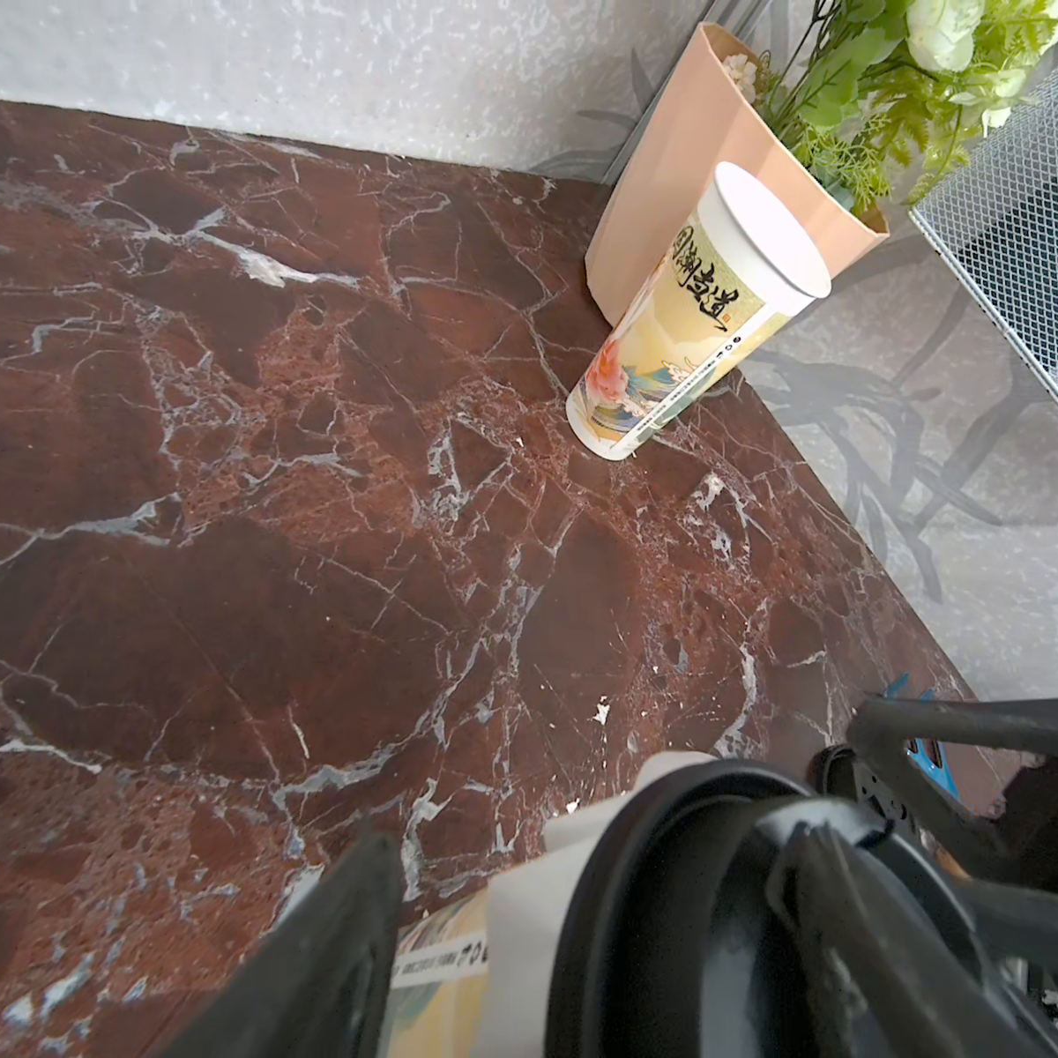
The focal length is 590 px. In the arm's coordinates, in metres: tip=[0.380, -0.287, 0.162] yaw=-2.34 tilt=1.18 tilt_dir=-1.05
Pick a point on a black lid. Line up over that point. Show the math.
Black lid: at (675, 824)
Going straight down, the gripper lands at: (594, 862)
Gap right in the picture ~ 0.014 m
Gap up in the picture ~ 0.006 m
Picture right, in the arm's axes = (cos(yaw), sin(yaw)) = (cos(-2.34), sin(-2.34)) = (-0.696, -0.718)
Picture up, in the arm's axes = (-sin(yaw), cos(yaw)) = (0.718, -0.696)
Move = gap right * picture right + gap up * picture up = 0.014 * (-0.696, -0.718) + 0.006 * (0.718, -0.696) = (-0.005, -0.014) m
Target = tip + move = (0.380, -0.287) + (-0.005, -0.014) = (0.375, -0.301) m
Distance to move = sqrt((-0.005)**2 + (-0.014)**2) = 0.015 m
Lined up already (within 0.02 m)? 0.015 < 0.02, so yes
